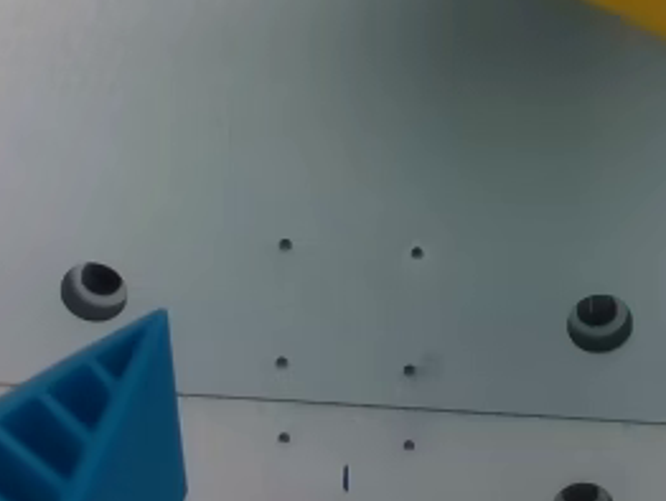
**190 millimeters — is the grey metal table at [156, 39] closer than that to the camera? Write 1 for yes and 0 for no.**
0

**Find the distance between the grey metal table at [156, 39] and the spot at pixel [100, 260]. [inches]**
approx. 2.2 inches

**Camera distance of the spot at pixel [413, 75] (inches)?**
approx. 13.2 inches

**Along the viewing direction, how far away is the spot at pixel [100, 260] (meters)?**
approx. 0.358 meters

